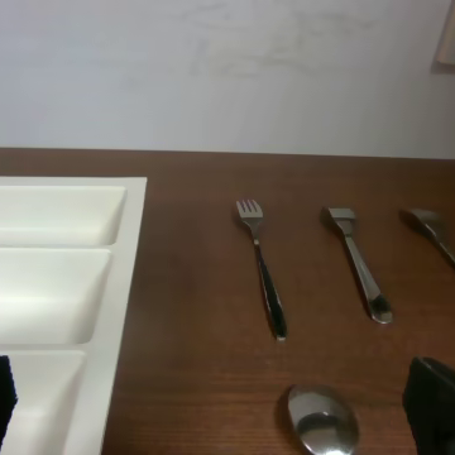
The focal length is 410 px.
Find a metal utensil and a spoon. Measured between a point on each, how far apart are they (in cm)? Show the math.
Metal utensil: at (424, 220), depth: about 45.6 cm
Spoon: at (322, 416), depth: about 26.3 cm
Offset in the image plane: about 21.2 cm
Depth offset = 45.6 - 26.3 = 19.3 cm
Straight-line distance = sqrt(offset in the image plane^2 + depth offset^2) = sqrt(21.2^2 + 19.3^2) = 28.7 cm
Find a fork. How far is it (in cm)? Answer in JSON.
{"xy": [252, 215], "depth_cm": 45.4}
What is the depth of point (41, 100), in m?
0.572
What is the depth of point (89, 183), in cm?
41.5
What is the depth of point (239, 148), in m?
0.615
